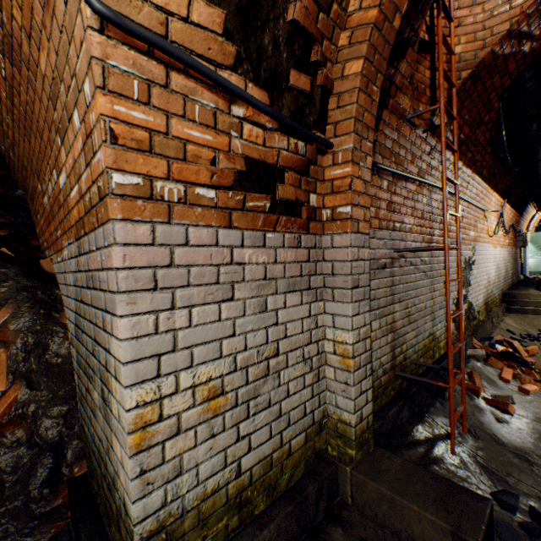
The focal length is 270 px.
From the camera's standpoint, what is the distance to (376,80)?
1779mm

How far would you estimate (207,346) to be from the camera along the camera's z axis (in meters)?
1.30

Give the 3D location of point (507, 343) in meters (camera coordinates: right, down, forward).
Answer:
(4.65, 1.43, 5.30)

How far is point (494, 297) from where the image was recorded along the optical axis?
6.96m

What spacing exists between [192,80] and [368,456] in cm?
248

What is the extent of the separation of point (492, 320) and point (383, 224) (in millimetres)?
5550

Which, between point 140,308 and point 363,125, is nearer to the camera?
point 140,308

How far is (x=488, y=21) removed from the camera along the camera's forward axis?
111 inches

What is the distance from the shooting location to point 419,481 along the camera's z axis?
65.7 inches

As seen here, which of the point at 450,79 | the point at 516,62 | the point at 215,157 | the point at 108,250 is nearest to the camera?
the point at 108,250

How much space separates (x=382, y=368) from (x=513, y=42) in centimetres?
376

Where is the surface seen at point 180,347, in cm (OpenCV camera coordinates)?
(-40, 34, 121)

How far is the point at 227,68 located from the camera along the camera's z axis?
128cm

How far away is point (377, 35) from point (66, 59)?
5.55 feet

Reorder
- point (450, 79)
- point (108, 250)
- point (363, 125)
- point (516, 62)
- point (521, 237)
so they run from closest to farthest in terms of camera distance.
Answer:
1. point (108, 250)
2. point (363, 125)
3. point (450, 79)
4. point (516, 62)
5. point (521, 237)

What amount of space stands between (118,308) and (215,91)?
1063 millimetres

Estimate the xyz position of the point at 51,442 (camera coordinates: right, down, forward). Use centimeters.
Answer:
(-150, 118, 185)

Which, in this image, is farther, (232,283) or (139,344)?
(232,283)

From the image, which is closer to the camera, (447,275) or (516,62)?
(447,275)

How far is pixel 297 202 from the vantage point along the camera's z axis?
1.66 metres

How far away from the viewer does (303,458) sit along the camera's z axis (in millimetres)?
1772

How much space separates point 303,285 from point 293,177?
2.24ft

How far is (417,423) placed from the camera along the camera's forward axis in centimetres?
265
